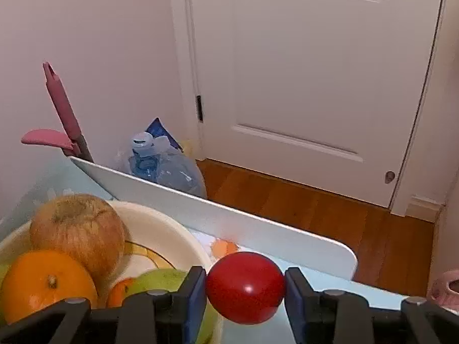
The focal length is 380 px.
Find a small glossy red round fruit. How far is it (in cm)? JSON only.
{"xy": [245, 288], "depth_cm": 12.9}
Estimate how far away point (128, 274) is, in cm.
27.7
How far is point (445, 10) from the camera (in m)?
0.801
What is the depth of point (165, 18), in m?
1.134
